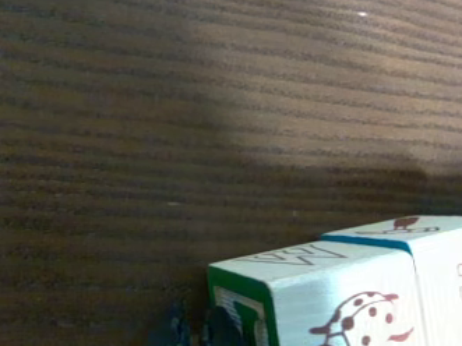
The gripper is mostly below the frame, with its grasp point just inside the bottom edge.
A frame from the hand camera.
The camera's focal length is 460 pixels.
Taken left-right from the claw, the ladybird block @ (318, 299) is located 21 millimetres right.
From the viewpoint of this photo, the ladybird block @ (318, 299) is 75 millimetres away.
